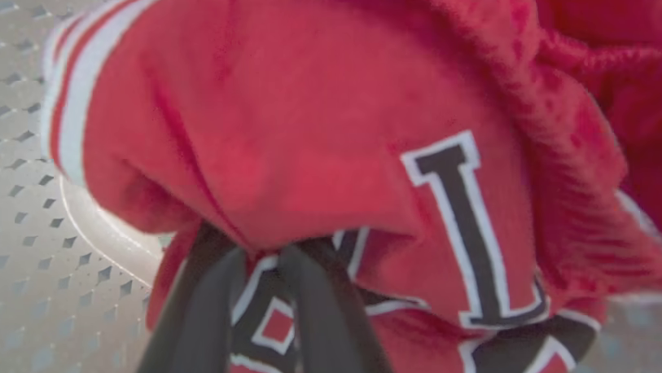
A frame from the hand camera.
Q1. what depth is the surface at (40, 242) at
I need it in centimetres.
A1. 15.8 cm.

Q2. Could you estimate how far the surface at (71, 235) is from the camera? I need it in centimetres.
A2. 17.3 cm.

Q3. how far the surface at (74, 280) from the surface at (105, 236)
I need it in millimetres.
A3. 29 mm.

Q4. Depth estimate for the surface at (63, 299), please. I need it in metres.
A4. 0.153 m.

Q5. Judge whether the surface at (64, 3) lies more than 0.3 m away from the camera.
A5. No.

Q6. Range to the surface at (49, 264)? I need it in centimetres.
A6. 15.7 cm.

